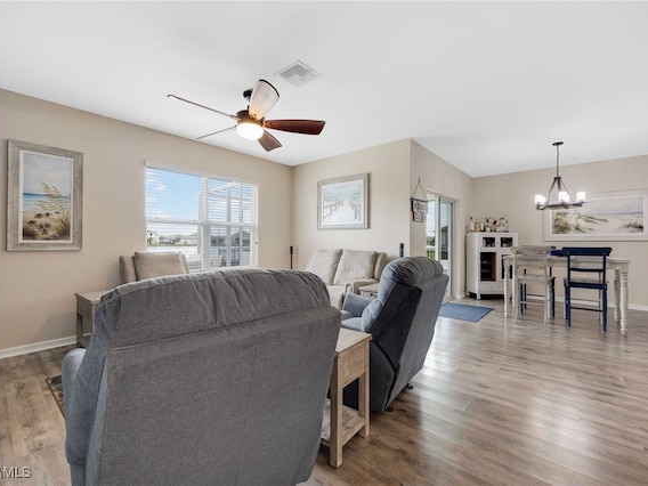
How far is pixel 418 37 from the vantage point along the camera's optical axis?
2291 mm

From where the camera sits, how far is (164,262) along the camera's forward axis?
3840 mm

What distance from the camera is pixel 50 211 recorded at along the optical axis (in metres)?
3.20

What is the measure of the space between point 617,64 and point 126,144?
490 cm

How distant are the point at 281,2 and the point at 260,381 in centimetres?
213

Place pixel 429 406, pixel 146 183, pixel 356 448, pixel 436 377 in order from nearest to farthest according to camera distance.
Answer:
pixel 356 448 → pixel 429 406 → pixel 436 377 → pixel 146 183

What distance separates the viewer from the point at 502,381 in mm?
2608

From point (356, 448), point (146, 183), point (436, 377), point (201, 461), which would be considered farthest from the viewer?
point (146, 183)

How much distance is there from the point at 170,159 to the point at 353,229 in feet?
9.24

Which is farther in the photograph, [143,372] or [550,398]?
[550,398]

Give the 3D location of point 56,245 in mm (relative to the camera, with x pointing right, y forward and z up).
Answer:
(-2789, 3256, -29)

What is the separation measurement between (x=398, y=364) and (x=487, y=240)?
204 inches

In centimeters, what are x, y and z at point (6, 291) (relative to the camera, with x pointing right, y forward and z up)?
(-305, 299, -46)

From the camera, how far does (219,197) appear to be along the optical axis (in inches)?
191

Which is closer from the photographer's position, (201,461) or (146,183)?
(201,461)

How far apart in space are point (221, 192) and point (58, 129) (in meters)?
2.04

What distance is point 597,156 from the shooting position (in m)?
5.45

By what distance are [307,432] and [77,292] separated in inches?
133

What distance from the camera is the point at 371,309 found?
2002mm

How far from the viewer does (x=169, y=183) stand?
14.0ft

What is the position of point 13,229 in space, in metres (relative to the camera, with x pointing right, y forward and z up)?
(-2.99, 3.00, 0.13)

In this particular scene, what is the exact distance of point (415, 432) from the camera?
6.27ft
